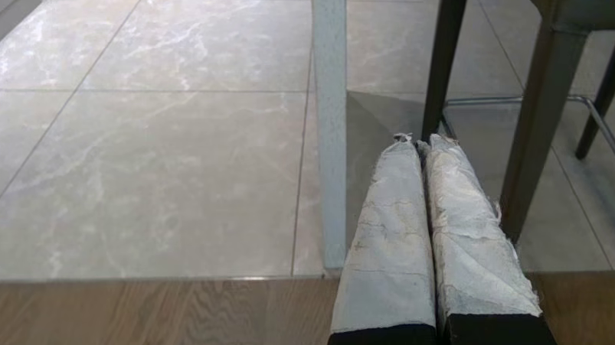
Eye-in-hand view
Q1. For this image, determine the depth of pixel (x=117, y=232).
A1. 102.7 centimeters.

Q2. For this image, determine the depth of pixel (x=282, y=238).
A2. 99.1 centimeters.

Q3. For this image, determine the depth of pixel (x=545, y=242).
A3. 94.5 centimeters.

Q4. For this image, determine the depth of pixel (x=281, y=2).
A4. 181.6 centimeters.

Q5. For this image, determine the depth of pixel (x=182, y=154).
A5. 119.8 centimeters.

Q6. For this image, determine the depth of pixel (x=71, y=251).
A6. 100.1 centimeters.

